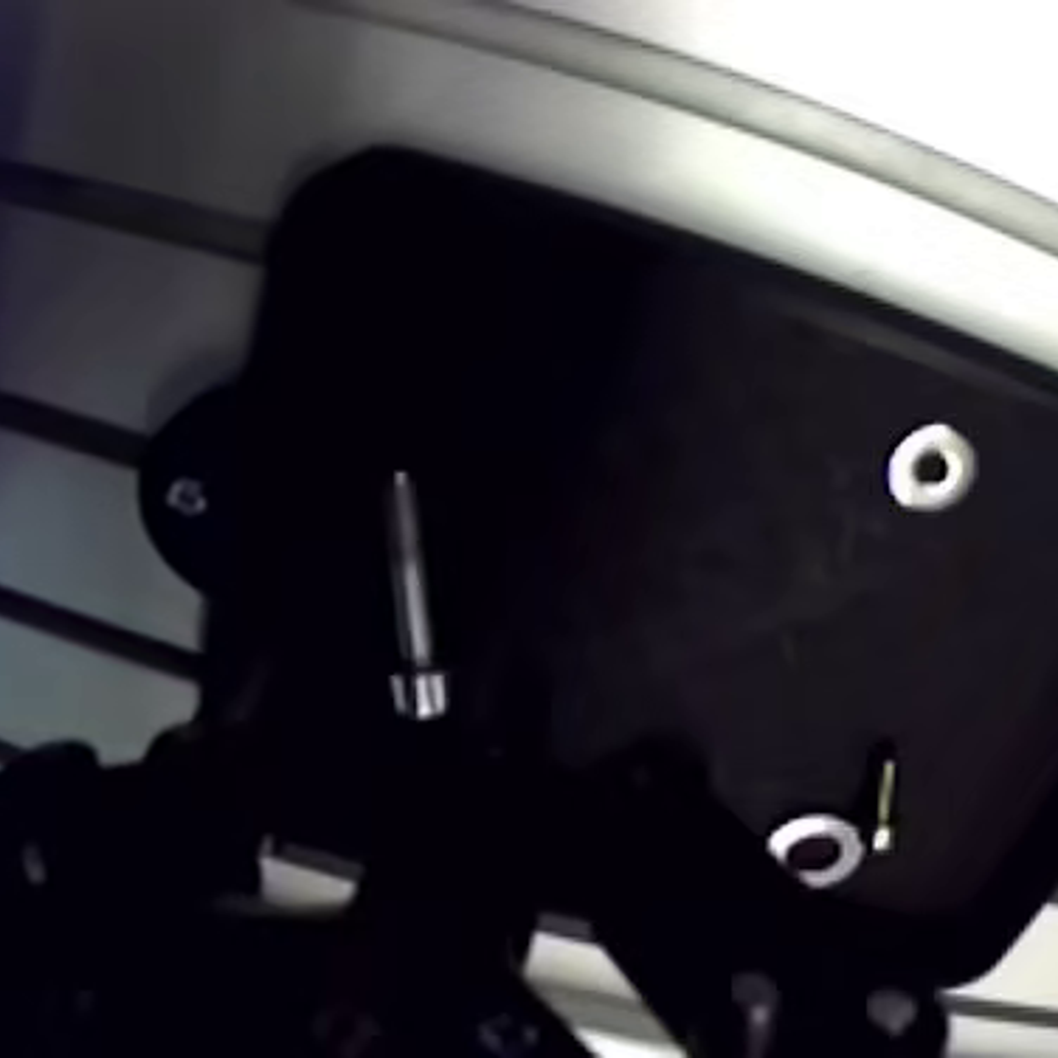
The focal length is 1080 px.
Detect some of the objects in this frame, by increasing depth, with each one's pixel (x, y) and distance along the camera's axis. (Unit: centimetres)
- white ring washer: [941, 440], 19.5 cm
- small silver screw: [189, 499], 20.3 cm

